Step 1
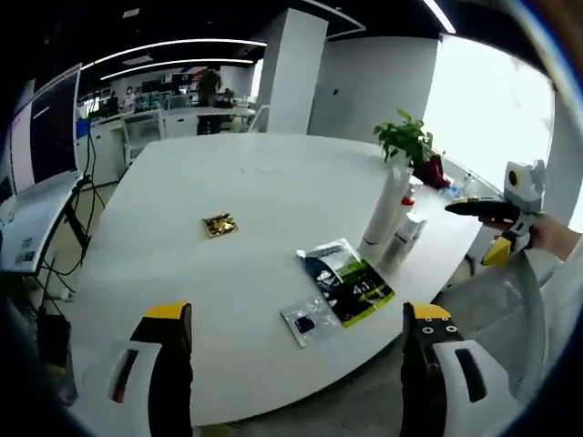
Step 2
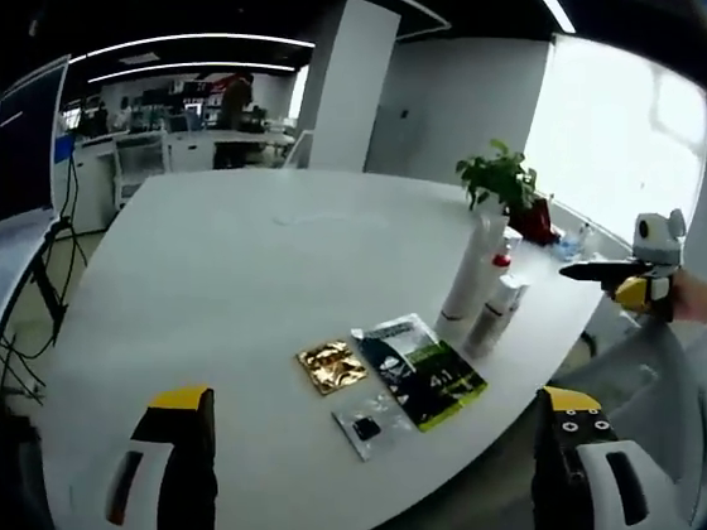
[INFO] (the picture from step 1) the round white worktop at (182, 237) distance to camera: 32 centimeters.
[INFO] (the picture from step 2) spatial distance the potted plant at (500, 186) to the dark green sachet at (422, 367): 90 centimeters.
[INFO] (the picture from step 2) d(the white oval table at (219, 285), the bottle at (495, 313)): 39 centimeters.
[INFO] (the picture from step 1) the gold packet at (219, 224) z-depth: 37 centimeters.
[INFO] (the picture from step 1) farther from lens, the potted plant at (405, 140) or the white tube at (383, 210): The potted plant.
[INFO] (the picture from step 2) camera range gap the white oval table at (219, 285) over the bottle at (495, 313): 8 centimeters.
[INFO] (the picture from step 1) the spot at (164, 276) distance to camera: 25 centimeters.
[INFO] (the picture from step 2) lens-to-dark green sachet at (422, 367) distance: 30 centimeters.
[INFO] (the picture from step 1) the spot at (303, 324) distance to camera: 23 centimeters.
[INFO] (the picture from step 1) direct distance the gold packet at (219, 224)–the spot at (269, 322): 22 centimeters.
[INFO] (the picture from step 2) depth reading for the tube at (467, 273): 32 centimeters.
